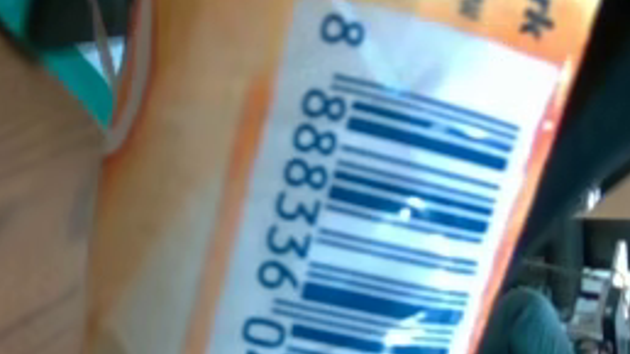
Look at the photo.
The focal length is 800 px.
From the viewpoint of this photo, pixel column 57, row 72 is 430 mm away.
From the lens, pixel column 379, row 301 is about 60 mm away.
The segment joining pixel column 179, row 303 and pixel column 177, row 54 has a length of 19 mm.
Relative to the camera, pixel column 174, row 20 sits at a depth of 62 mm.
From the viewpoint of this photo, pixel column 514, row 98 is 60 mm away.
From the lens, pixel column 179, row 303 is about 62 mm away.
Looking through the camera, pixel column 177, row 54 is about 61 mm away.
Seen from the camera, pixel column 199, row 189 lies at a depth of 61 mm.
